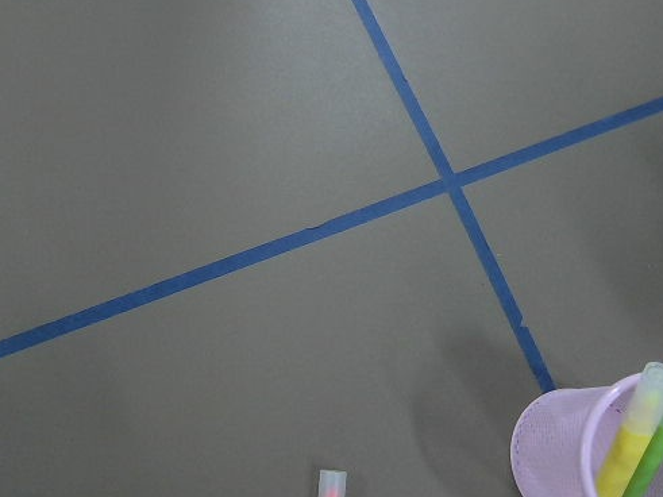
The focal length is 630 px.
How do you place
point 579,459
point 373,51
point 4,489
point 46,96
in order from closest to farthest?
1. point 579,459
2. point 4,489
3. point 46,96
4. point 373,51

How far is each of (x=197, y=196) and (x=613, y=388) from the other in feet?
0.860

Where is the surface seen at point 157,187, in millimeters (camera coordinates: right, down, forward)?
(-113, -40, 402)

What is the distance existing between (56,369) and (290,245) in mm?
160

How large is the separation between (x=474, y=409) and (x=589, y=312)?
0.100 m

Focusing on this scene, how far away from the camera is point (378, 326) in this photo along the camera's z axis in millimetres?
393

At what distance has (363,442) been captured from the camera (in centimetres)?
37.6

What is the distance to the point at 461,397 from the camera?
15.26 inches

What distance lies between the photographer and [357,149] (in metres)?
0.422

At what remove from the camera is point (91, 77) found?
416 millimetres

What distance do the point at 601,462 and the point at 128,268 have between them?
0.292 m

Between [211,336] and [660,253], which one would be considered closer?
[211,336]

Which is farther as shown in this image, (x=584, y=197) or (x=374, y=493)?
(x=584, y=197)

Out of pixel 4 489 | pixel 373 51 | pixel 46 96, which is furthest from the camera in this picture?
pixel 373 51

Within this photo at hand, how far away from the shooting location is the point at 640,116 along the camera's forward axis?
17.68 inches

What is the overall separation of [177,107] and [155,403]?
192 mm

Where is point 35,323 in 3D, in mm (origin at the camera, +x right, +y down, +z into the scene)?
(-179, 45, 374)

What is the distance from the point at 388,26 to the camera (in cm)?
44.8

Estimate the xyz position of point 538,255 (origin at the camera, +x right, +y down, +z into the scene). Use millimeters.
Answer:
(135, 5, 415)

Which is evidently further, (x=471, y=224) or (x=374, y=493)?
(x=471, y=224)

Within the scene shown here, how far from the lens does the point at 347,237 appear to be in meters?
0.406

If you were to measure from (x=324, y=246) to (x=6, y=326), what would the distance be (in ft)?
0.656

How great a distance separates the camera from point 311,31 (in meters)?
0.441
